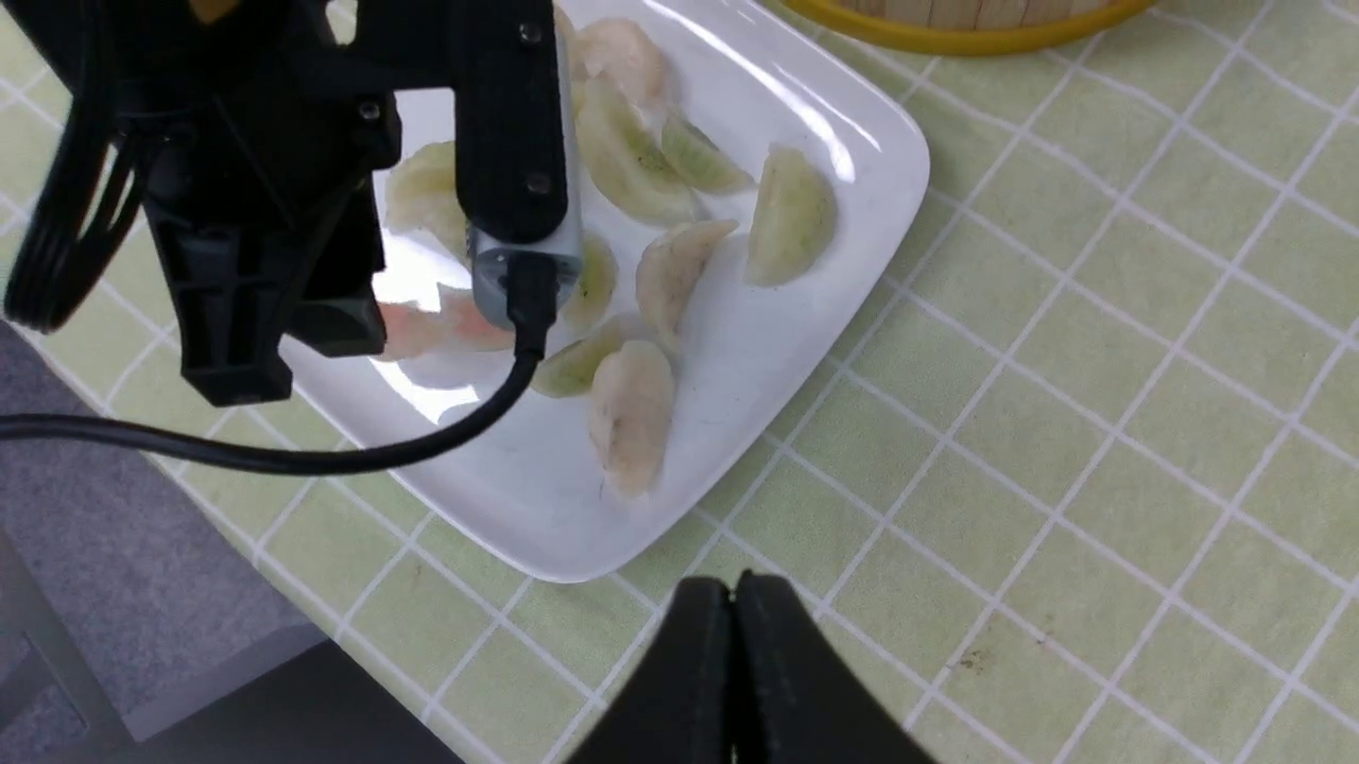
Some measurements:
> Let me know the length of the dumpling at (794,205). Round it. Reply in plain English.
The object referred to as the dumpling at (794,205) is roughly 5 cm long.
